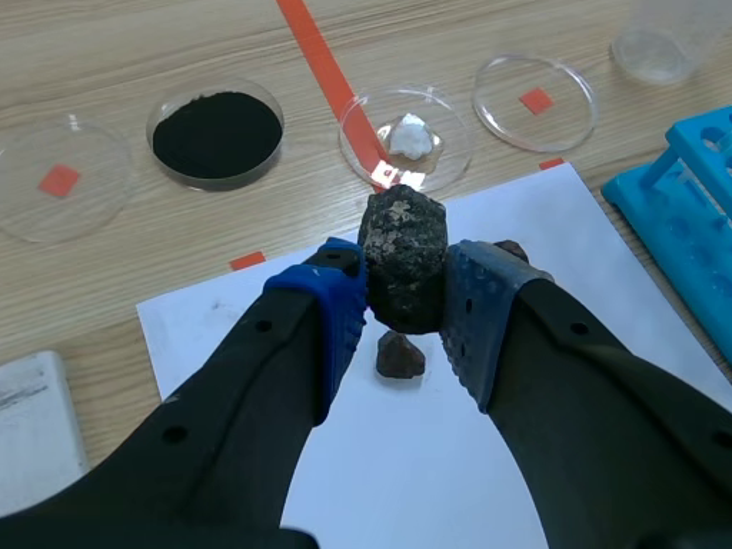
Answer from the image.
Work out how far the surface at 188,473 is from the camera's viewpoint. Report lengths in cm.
7.1 cm.
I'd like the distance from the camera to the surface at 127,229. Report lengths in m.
0.333 m.
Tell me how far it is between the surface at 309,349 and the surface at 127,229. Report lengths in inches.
10.2 in.
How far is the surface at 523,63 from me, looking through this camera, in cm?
43.0 cm.
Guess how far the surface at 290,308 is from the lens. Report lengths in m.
0.110 m.
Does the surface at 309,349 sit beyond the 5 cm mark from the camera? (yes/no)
Yes.
